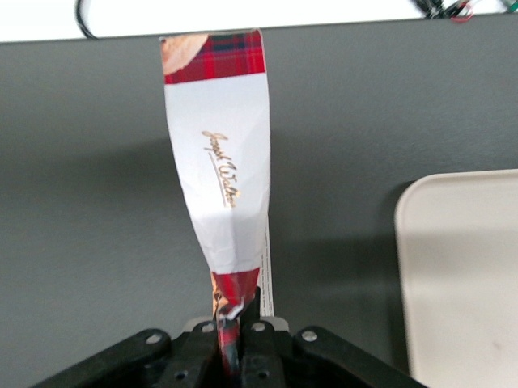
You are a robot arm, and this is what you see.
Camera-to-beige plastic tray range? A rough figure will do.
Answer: The depth is 24 centimetres.
